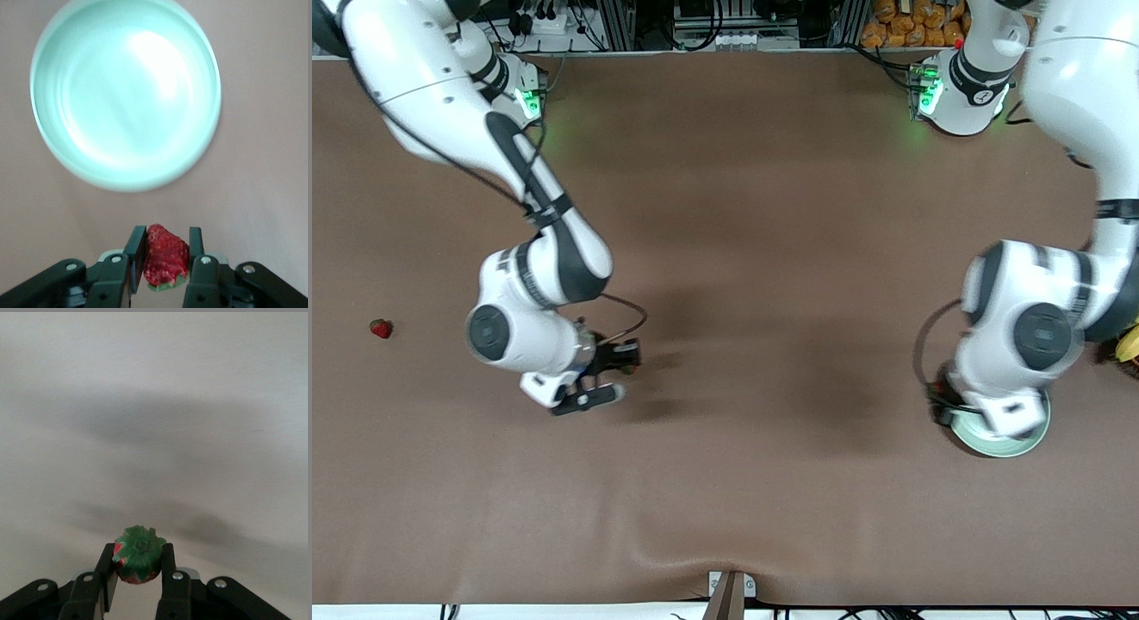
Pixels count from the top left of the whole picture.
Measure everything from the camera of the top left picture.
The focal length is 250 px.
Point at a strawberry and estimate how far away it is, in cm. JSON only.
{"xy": [165, 256], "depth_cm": 14.1}
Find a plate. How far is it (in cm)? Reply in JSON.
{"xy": [124, 93], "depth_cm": 27.6}
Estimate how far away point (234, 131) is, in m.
0.280
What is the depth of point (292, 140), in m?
0.278
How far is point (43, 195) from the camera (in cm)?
29.9
